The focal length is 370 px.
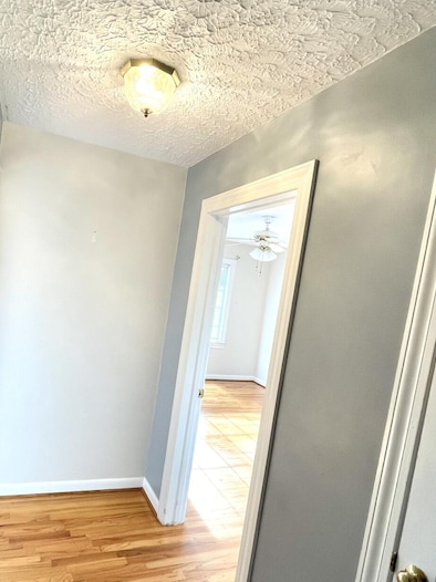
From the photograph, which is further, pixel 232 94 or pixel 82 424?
pixel 82 424

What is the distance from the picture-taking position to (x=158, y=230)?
2.55 metres

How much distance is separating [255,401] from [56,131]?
461cm

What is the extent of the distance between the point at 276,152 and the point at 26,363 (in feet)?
6.17

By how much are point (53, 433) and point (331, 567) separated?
1854mm

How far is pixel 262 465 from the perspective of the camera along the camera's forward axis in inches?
58.2

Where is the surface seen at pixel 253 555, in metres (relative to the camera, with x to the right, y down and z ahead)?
(0.14, 1.09, 1.48)

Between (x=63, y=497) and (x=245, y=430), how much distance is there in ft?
7.75

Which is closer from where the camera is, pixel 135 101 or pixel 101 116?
pixel 135 101

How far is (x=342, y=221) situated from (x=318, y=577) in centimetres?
119

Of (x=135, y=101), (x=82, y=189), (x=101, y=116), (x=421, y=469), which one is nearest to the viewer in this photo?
(x=421, y=469)

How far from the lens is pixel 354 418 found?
3.88 ft

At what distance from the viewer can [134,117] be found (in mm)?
1898

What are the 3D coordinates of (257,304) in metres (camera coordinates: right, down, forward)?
(0.67, 0.30, 7.05)

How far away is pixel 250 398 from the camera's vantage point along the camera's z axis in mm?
5723

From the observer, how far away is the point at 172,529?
2.24m

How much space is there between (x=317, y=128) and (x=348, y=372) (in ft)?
3.05

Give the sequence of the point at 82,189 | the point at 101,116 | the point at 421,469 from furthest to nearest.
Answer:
the point at 82,189
the point at 101,116
the point at 421,469

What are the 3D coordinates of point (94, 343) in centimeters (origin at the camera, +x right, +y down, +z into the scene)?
(-85, 36, 240)

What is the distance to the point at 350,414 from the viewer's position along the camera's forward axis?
1197 mm

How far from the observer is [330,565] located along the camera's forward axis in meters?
1.18

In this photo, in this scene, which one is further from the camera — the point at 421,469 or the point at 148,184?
the point at 148,184

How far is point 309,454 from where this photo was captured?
1309 millimetres
